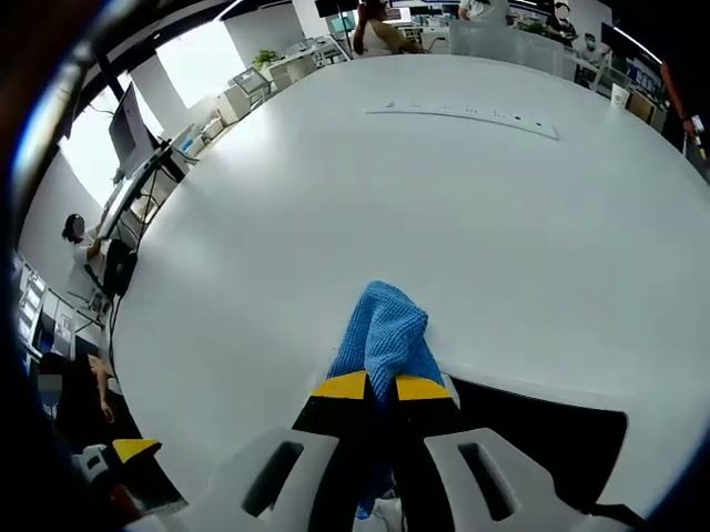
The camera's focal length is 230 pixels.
1. distance camera the spot at pixel (330,229)
20.5 centimetres
2. What is the depth value of the spot at pixel (470,146)?
22.8 centimetres
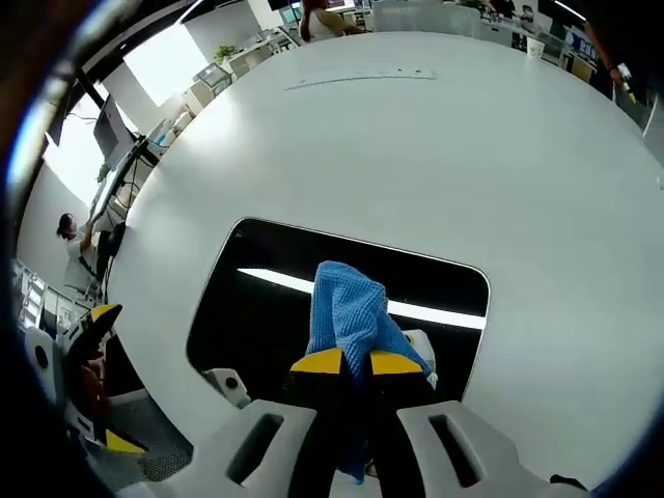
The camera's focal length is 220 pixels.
3. distance camera the spot at pixel (209,114)
47.5 centimetres
4. What is the depth value of the cloth @ (351,321)?
10.6 centimetres
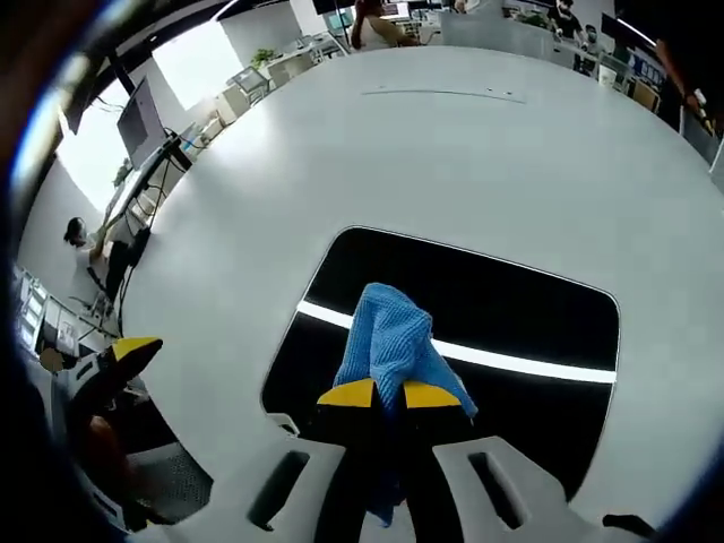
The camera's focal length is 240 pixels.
5. distance camera the blue cloth @ (390,334)
11.1 centimetres
6. What is the depth value of the spot at pixel (548,373)?
10.8 centimetres
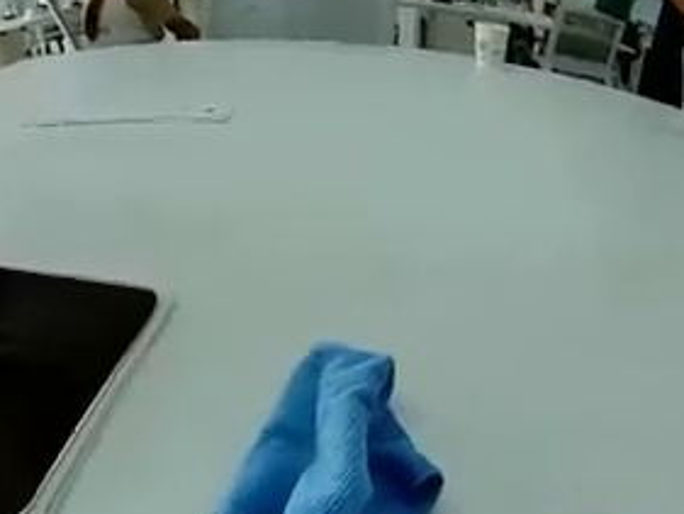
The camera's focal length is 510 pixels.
7. distance camera the large white oval tabletop @ (436,196)
41.8 centimetres
8. What is the depth value of the white table @ (509,244)?
36.2 centimetres
